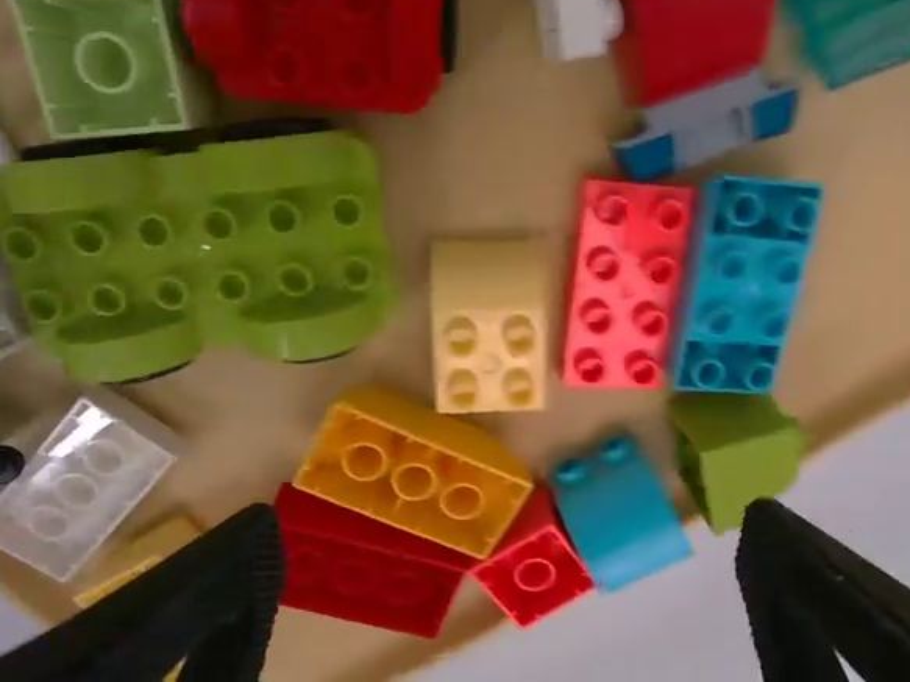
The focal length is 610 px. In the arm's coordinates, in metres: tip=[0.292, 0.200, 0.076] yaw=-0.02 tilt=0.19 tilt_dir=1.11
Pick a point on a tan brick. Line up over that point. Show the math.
Tan brick: pixel (489, 326)
Where the gripper would land: (491, 355)
Error right in the image ≈ 0.000 m
Error up in the image ≈ 0.008 m
Image right, in the arm's axes = (cos(yaw), sin(yaw)) = (cos(-0.02), sin(-0.02)) = (1.000, -0.020)
Image up, in the arm's axes = (-sin(yaw), cos(yaw)) = (0.020, 1.000)
Move = error right × image right + error up × image up = 0.000 × (1.000, -0.020) + 0.008 × (0.020, 1.000) = (0.000, 0.008) m
Target = tip + move = (0.292, 0.200) + (0.000, 0.008) = (0.292, 0.208) m
Distance to move = √(0.000² + 0.008²) = 0.008 m
Lined up before moving (within 0.02 m)? 0.008 < 0.02, so yes
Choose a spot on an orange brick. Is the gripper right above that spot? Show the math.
Orange brick: pixel (414, 472)
Where the gripper would land: (491, 355)
Error right in the image ≈ -0.024 m
Error up in the image ≈ -0.040 m
Image right, in the arm's axes = (cos(yaw), sin(yaw)) = (cos(-0.02), sin(-0.02)) = (1.000, -0.020)
Image up, in the arm's axes = (-sin(yaw), cos(yaw)) = (0.020, 1.000)
Move = error right × image right + error up × image up = -0.024 × (1.000, -0.020) + (-0.040) × (0.020, 1.000) = (-0.025, -0.040) m
Target = tip + move = (0.292, 0.200) + (-0.025, -0.040) = (0.267, 0.160) m
Distance to move = √((-0.025)² + (-0.040)²) = 0.047 m
Lined up (within 0.02 m)? 0.047 ≥ 0.02, so no
